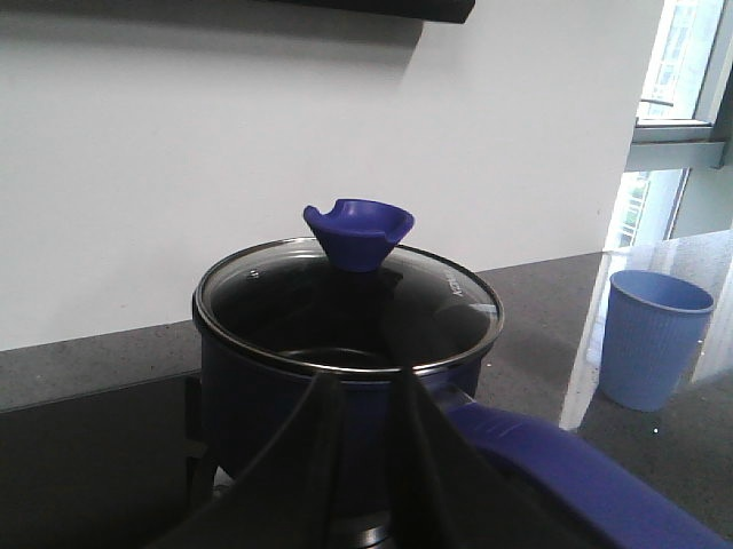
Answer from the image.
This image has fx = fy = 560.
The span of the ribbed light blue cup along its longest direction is 11.8 centimetres.
